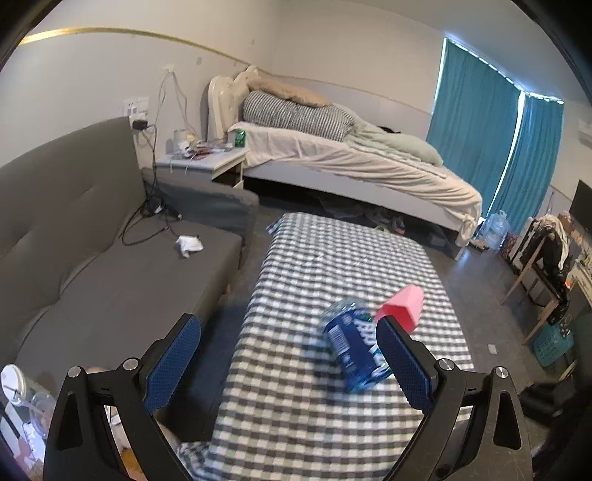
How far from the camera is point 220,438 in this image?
0.565 feet

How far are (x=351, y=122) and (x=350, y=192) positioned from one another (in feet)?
2.053

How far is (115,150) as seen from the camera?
1.988 ft

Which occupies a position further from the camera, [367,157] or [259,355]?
[367,157]

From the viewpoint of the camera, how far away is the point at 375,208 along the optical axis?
1.710m

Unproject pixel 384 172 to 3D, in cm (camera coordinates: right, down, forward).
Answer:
(62.6, -52.1, 131.5)

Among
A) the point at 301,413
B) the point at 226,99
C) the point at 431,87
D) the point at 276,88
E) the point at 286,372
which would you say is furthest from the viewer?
the point at 431,87

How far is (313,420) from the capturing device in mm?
204

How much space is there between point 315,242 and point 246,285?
1.977ft

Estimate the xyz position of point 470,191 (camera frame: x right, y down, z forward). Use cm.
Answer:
(132.3, -44.4, 121.2)

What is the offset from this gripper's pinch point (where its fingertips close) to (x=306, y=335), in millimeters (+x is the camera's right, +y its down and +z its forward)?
(25, 78, 170)

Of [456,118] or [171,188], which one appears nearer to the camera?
[171,188]

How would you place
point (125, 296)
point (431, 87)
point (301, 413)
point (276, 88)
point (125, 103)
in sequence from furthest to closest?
point (431, 87), point (276, 88), point (125, 103), point (125, 296), point (301, 413)

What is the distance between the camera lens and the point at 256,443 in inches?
6.89

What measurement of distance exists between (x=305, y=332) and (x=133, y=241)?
0.719 metres

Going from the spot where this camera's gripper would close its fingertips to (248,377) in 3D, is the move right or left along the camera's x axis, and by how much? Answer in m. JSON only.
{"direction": "left", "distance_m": 0.046}

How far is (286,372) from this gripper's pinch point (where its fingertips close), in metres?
0.166

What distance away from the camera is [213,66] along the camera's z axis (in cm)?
110.9

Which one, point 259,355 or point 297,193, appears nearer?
point 259,355

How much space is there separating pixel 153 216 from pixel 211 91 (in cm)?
92.7

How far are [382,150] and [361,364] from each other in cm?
177.9

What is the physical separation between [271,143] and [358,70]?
5.988 ft

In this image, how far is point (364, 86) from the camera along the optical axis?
6.761 feet

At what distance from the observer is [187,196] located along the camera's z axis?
0.811 m

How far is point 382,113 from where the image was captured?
86.58 inches

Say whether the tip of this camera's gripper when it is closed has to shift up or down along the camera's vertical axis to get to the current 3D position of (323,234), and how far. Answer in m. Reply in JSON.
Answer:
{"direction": "up", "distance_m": 0.078}

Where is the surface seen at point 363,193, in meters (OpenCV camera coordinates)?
(0.497, -0.390, 1.404)
